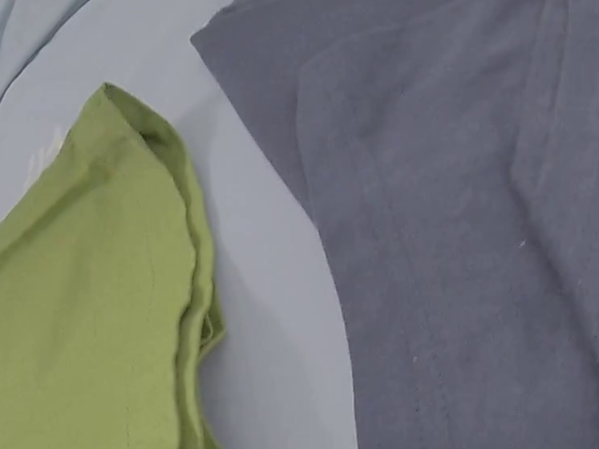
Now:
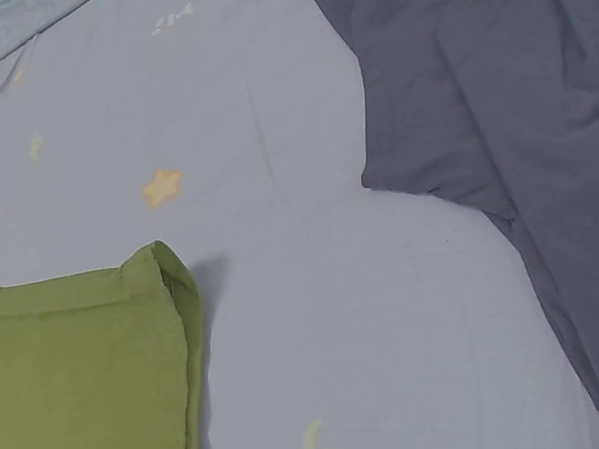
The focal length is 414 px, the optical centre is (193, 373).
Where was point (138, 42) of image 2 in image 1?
[9, 203]
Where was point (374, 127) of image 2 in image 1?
out of view
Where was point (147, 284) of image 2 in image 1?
moved
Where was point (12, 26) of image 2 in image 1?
out of view
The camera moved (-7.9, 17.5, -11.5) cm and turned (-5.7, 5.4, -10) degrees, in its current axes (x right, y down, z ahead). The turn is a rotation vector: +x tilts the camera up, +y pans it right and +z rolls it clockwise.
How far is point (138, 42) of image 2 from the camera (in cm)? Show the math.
Match in image 1: (9, 203)
Lens distortion: too large to triangulate
Estimated depth: about 37.3 cm
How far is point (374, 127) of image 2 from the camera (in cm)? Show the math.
Match in image 1: out of view, so can't triangulate
Estimated depth: about 21.6 cm
